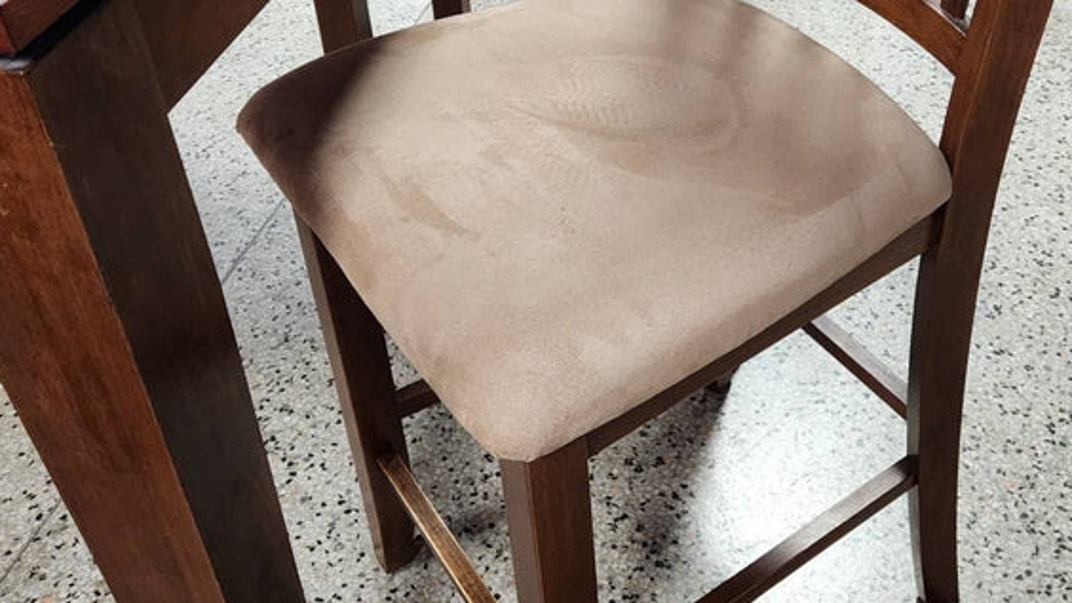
> does the camera sit more than 3 m from the spot at pixel x=276, y=349
Options: Yes | No
No
> Does the camera see the spot at pixel x=675, y=438 at a greater distance than the chair seat cushion at x=588, y=191?
Options: No | Yes
Yes
> Distance of the spot at pixel x=784, y=455 from the lens?
Options: 2.45 m | 1.49 m | 0.90 m
1.49 m
